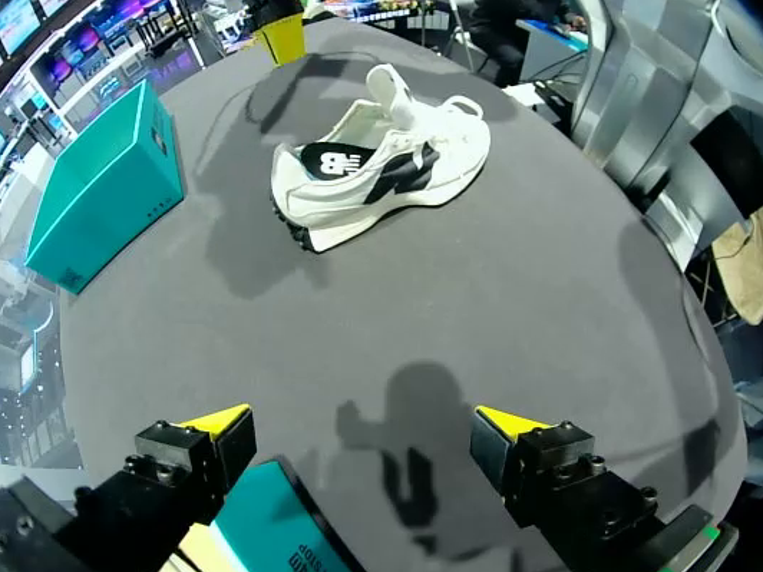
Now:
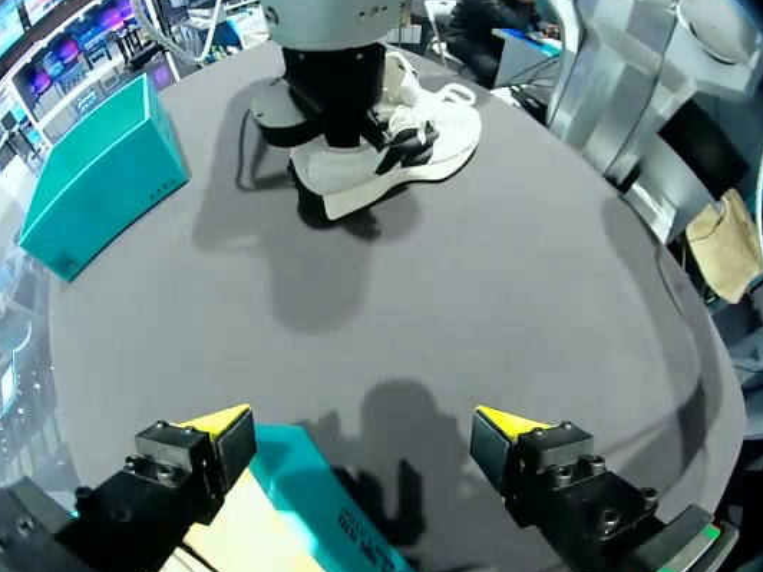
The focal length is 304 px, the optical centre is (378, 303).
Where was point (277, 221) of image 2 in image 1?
[268, 248]
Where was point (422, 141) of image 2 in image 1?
[419, 165]
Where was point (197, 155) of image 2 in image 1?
[197, 166]
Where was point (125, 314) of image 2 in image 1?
[128, 333]
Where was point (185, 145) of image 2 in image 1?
[186, 154]
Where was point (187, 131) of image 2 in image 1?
[189, 138]
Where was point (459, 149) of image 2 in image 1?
[462, 171]
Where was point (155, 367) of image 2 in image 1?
[155, 388]
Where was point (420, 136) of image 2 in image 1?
[417, 161]
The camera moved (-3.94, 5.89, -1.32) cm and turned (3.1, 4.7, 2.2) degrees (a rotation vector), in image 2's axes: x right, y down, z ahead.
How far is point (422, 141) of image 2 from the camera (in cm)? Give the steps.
Match in image 1: (419, 165)
Lens distortion: too large to triangulate
Estimated depth ~ 32.2 cm
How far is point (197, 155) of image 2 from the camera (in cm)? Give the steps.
Match in image 1: (197, 166)
Lens distortion: too large to triangulate
Estimated depth ~ 41.8 cm
